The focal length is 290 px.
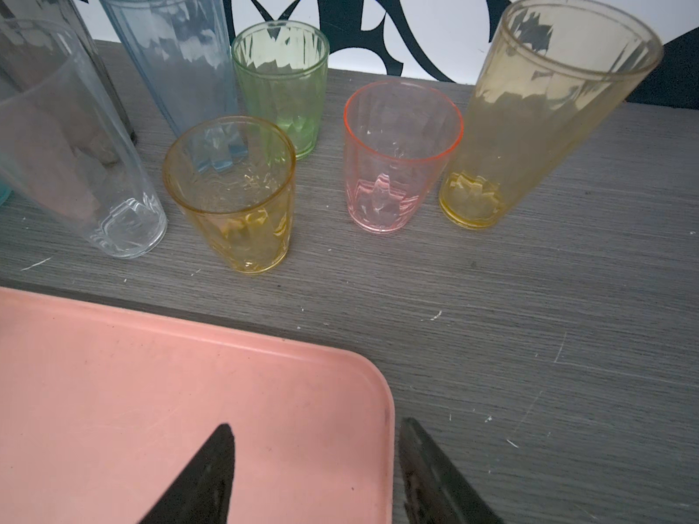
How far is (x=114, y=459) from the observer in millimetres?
171

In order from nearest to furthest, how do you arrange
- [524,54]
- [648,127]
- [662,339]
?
[524,54], [662,339], [648,127]

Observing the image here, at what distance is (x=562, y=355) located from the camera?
0.239 m

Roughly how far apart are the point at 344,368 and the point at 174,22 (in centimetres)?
25.1

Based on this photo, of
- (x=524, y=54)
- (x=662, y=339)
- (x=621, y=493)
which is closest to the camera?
(x=524, y=54)

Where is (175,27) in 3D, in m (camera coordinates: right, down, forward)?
(-0.118, -0.149, 0.187)

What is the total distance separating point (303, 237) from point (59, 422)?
21.5 cm

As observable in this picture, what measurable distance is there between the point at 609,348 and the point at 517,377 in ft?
0.259

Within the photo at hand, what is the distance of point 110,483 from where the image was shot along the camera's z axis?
16.5 cm

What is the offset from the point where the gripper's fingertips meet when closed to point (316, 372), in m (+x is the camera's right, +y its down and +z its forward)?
(-0.013, 0.024, 0.116)

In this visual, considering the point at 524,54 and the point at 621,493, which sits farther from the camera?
the point at 621,493

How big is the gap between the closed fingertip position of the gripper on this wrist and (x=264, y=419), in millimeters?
120

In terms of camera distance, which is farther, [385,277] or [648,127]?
[648,127]

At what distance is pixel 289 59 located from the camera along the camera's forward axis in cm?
28.7

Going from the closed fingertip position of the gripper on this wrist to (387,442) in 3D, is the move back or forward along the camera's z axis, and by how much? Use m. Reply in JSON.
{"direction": "forward", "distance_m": 0.096}

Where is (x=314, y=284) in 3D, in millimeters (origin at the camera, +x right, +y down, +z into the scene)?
(-31, 18, 246)

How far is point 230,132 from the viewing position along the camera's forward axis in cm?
20.4

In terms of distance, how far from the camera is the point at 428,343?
0.762ft

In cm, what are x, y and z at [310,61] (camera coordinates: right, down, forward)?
(-3.9, -18.3, 28.5)

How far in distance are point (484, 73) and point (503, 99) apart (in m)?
0.024

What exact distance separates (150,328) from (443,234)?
261mm

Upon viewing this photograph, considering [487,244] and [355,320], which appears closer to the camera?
[355,320]

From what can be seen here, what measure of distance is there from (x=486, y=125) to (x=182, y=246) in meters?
0.260

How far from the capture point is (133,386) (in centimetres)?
19.1

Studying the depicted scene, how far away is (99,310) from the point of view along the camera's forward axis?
20.6 cm

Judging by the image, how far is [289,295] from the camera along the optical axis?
239mm

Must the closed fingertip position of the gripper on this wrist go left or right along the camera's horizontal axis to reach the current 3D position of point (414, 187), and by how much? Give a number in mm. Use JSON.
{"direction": "right", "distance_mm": 57}
